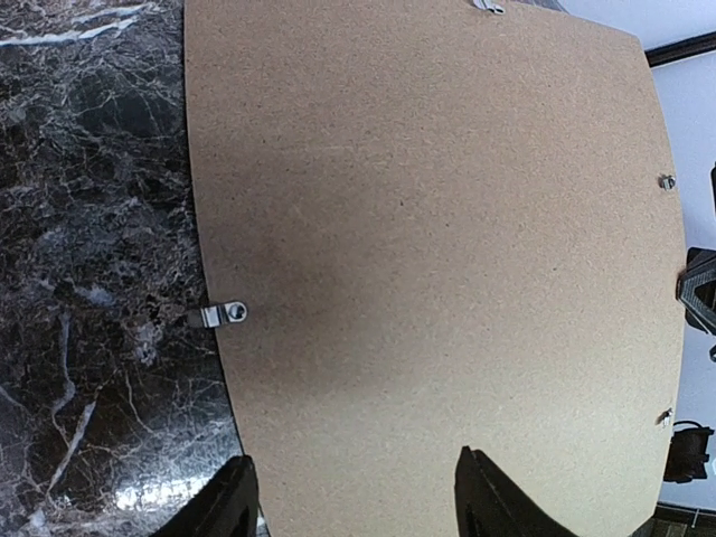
| fingertip-to-small metal clip near (215, 316) distance (m) | 0.082 |
